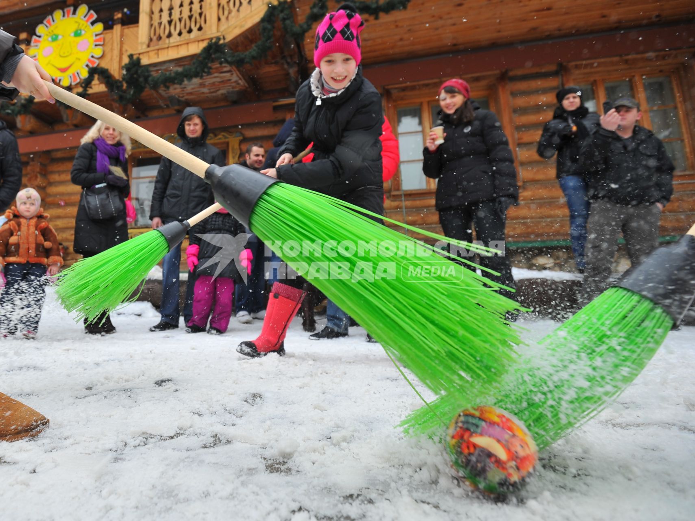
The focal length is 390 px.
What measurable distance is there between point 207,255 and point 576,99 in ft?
11.5

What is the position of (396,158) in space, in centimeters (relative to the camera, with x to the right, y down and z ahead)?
(41, -85, 327)

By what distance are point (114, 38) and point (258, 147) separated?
4917mm

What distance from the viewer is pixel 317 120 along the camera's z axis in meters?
2.06

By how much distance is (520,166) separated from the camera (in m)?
5.49

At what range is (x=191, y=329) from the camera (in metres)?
3.24

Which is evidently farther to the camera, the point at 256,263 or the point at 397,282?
the point at 256,263

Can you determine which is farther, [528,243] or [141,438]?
[528,243]

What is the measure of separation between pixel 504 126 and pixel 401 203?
1.76m

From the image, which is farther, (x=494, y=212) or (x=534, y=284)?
(x=534, y=284)

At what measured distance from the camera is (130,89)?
232 inches

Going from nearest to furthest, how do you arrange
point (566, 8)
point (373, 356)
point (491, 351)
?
point (491, 351), point (373, 356), point (566, 8)

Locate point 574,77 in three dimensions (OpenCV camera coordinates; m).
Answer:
(3.17, -2.56, 5.47)

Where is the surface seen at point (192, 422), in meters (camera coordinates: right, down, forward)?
(-0.45, 0.47, 1.13)

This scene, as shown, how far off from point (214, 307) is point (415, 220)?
10.4ft

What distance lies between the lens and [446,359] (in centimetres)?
82

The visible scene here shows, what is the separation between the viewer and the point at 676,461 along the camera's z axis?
852 mm

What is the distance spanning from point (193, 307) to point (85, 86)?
15.6 ft

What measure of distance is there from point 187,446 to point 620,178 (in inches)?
127

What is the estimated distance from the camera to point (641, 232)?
284 cm

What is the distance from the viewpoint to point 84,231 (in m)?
3.10

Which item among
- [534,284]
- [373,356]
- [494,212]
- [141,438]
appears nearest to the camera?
[141,438]

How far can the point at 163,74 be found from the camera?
5503mm
